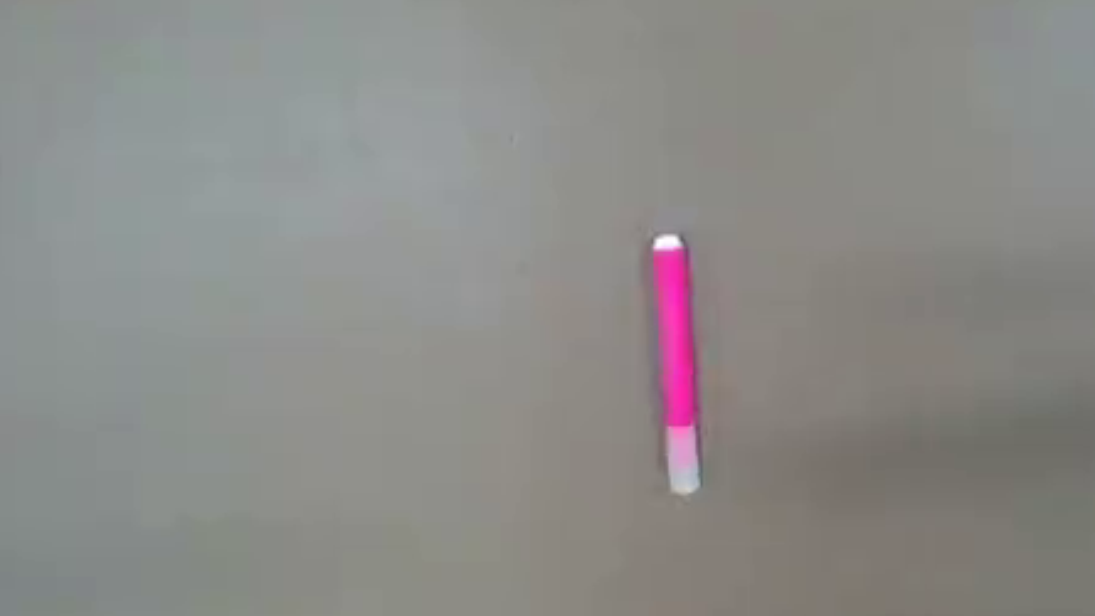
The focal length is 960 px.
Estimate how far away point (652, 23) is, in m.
0.468
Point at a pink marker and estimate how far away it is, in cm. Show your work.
Pixel: (674, 287)
Edge pixels: (669, 234), (686, 492)
Apparent size = sqrt((686 - 669)^2 + (492 - 234)^2) = 259 px
Physical size ≈ 13.3 cm
Distance = focal length * physical size / apparent size = 960 * 13.3 / 259 = 49.3 cm
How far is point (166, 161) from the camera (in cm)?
47.6
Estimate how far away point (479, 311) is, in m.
0.492
